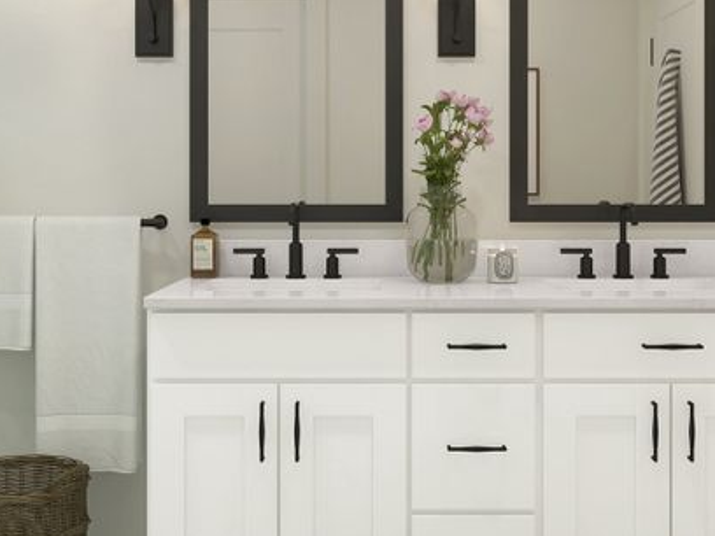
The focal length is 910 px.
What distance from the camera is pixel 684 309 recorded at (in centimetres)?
208

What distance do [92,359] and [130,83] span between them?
0.78 metres

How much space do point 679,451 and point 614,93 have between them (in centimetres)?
101

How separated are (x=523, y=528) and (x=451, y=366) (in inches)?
15.6

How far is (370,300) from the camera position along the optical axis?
2103 millimetres

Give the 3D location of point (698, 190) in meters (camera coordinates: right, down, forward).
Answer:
(0.98, -0.23, 2.57)

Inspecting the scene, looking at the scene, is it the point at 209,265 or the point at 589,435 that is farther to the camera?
the point at 209,265

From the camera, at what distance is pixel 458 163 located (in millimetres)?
2457

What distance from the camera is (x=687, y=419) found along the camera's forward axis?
82.0 inches

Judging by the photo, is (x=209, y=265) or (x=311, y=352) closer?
(x=311, y=352)

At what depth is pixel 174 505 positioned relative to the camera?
214 cm

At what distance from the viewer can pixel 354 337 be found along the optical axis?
2.12 m

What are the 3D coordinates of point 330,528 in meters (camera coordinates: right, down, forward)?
(-0.06, 0.59, 2.14)

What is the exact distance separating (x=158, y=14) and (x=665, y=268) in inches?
62.8

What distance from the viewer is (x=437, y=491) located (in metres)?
2.13

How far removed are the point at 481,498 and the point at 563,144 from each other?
1.02 m

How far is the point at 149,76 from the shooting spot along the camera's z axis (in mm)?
2576

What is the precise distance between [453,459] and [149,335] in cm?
75

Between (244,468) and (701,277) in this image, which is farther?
(701,277)

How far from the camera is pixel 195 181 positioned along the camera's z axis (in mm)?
2581

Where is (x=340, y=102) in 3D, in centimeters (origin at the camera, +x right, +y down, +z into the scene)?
(-5, -47, 255)
